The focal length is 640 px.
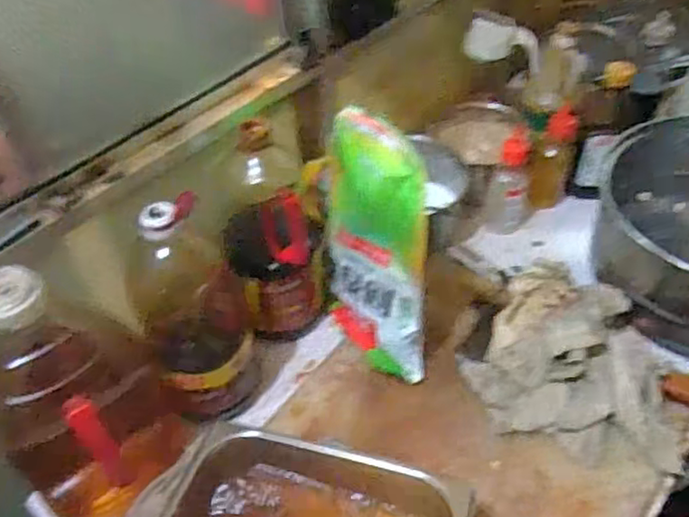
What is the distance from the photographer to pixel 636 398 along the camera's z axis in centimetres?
67.3

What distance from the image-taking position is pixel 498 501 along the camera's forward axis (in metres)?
0.645

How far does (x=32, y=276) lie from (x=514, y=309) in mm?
532

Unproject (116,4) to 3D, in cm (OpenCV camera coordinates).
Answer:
(-34.3, -38.2, 94.1)

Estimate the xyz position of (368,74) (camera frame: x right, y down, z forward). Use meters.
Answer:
(0.033, -0.252, 0.874)

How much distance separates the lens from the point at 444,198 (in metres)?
0.924

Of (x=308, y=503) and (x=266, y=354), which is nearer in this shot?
(x=308, y=503)

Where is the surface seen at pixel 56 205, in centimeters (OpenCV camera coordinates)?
(-25.7, -4.8, 55.9)

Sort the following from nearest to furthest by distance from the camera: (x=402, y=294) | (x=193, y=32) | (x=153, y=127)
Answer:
(x=153, y=127) → (x=402, y=294) → (x=193, y=32)

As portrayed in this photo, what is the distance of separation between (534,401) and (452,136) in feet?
1.512

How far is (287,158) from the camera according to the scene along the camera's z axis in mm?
799

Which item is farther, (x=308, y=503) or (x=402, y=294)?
(x=402, y=294)

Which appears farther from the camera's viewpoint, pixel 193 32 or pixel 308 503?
pixel 193 32

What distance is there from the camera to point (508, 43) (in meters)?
0.955

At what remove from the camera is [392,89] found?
944 millimetres

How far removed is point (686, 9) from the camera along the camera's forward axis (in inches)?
55.45

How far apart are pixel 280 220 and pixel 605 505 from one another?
430 mm

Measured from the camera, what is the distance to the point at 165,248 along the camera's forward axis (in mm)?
595

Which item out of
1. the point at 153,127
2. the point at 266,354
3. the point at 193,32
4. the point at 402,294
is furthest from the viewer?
the point at 193,32

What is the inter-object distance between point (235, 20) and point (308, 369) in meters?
0.592

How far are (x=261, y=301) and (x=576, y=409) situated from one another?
1.190 feet

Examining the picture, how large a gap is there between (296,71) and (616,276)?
1.424ft

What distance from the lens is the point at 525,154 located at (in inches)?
34.44
